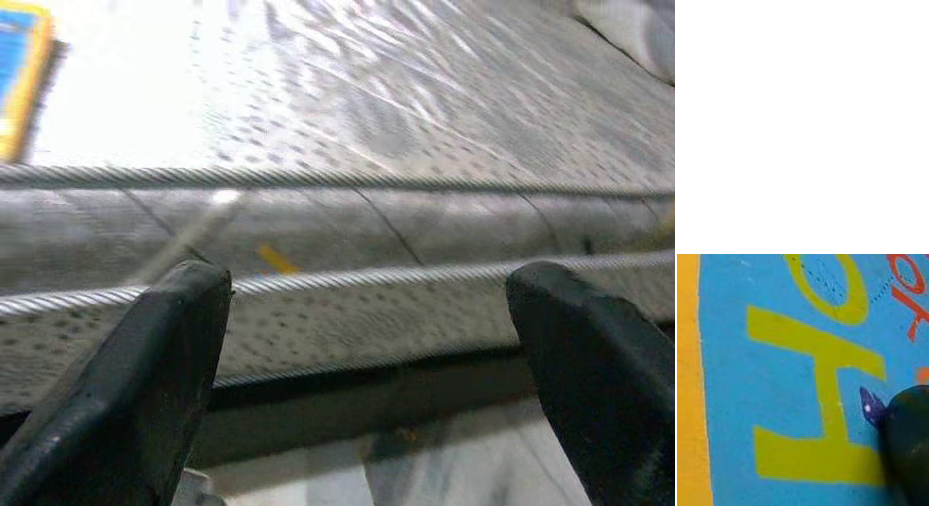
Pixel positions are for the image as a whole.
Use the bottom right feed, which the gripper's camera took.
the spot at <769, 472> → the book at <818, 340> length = 3.6 cm.
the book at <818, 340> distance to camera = 10.3 cm.
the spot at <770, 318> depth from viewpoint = 9.4 cm.
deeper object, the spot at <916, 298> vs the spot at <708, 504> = The spot at <916, 298>.
